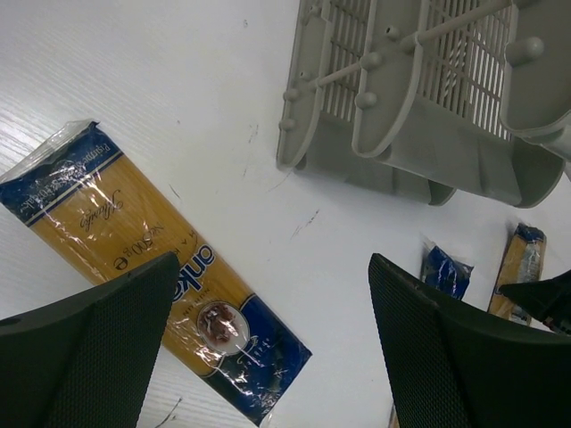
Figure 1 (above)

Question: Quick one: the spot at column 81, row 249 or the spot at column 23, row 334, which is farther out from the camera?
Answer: the spot at column 81, row 249

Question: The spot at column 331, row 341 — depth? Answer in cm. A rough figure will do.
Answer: 39 cm

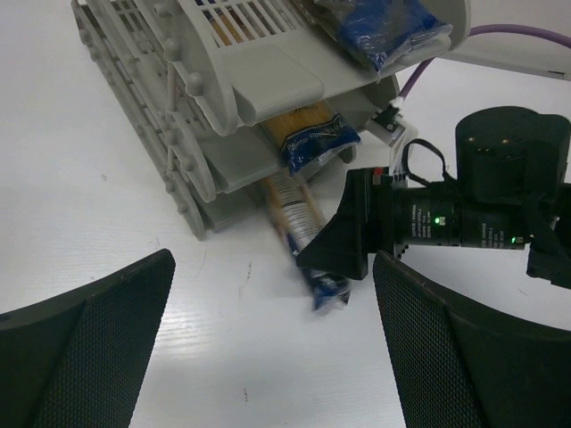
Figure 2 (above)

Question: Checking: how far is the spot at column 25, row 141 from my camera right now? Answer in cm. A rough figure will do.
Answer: 39 cm

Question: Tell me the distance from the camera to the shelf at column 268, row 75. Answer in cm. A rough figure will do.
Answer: 23 cm

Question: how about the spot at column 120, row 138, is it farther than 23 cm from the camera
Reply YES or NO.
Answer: YES

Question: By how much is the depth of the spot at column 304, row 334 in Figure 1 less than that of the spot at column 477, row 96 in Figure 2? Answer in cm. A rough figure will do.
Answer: 29 cm

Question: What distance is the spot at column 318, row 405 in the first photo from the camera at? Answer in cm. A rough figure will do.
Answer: 39 cm

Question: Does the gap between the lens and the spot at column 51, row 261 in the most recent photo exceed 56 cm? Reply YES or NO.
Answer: NO

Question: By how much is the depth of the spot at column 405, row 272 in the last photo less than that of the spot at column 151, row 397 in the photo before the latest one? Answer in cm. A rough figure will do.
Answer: 18 cm

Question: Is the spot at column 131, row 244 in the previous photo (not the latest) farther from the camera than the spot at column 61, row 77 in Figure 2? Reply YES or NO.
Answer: NO

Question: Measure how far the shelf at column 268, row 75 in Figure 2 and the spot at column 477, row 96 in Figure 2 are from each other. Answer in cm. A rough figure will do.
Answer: 59 cm

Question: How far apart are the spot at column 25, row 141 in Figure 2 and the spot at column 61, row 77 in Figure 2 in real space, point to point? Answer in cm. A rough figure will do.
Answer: 10 cm

